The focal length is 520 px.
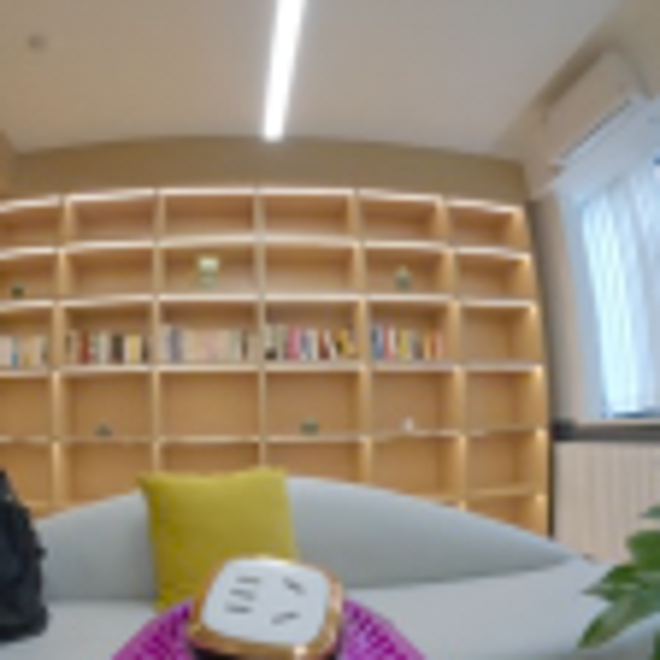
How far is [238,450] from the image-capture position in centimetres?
268.6

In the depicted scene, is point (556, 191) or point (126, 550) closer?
point (126, 550)

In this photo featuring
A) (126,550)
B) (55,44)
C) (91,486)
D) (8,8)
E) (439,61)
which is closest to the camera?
(126,550)

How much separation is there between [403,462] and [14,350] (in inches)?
92.57

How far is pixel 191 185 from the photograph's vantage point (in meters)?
2.73

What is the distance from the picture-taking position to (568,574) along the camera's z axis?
4.034 feet

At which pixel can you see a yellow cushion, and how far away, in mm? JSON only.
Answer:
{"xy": [215, 527], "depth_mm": 1184}

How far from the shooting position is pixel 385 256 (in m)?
3.06

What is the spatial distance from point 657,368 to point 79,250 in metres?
3.30

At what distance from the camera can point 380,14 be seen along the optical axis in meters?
1.91

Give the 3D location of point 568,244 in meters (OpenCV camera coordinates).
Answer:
(1.544, -0.588, 3.051)

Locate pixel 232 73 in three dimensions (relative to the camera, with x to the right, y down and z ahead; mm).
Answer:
(-429, -1259, 2249)

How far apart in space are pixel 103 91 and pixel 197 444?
192.7 centimetres

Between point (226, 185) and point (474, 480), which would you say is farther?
point (474, 480)

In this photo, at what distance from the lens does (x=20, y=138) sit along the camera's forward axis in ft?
7.86

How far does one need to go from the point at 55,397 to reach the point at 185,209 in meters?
1.29

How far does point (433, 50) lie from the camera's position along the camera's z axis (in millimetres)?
2140

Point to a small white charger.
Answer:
(268,615)

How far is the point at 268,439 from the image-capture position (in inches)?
105.37
